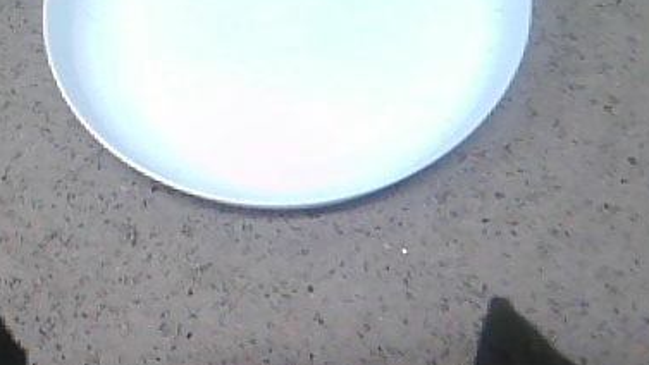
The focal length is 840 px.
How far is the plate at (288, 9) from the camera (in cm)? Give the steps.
Real span ≈ 18.4 cm
Edges: (43, 14), (529, 14)
Apparent span = 529 − 43 = 486 px
Depth = focal length × real span / apparent span = 840 × 18.4 / 486 = 31.8 cm
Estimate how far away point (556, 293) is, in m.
0.279
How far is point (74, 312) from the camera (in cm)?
29.0
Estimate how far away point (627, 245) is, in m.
0.285
